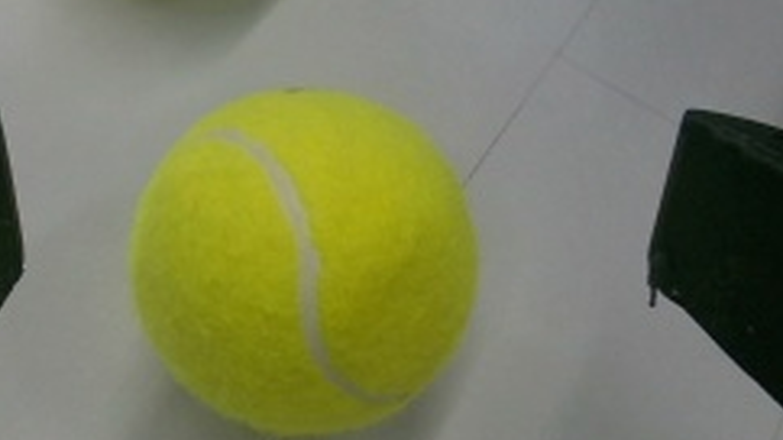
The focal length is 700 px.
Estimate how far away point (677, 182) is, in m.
0.084
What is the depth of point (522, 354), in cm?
16.8
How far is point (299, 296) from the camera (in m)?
0.108
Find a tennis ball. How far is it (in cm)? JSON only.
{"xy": [302, 244], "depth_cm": 10.8}
